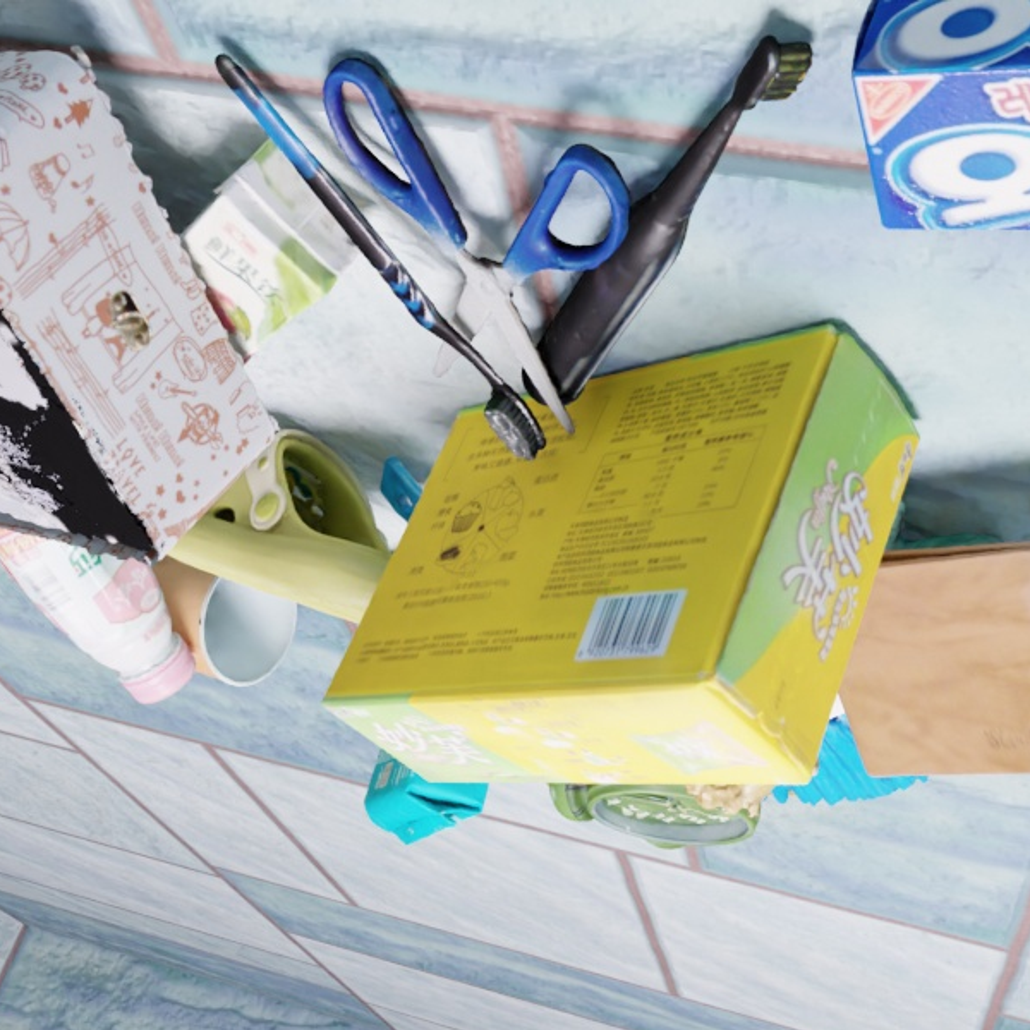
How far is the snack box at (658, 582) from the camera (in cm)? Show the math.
Edge pixels: (327, 706), (910, 406)
Physical size across the view ≈ 25.7 cm
Size in pixels = sqrt((910 - 327)^2 + (706 - 406)^2) = 656 px
Focal length ≈ 1580 px
Depth = focal length * physical size / size in pixels = 1580 * 25.7 / 656 = 61.9 cm
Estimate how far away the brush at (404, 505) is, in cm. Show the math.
Edge pixels: (384, 463), (845, 720)
Physical size across the view ≈ 24.7 cm
Size in pixels = sqrt((845 - 384)^2 + (720 - 463)^2) = 528 px
Depth = focal length * physical size / size in pixels = 1580 * 24.7 / 528 = 73.9 cm
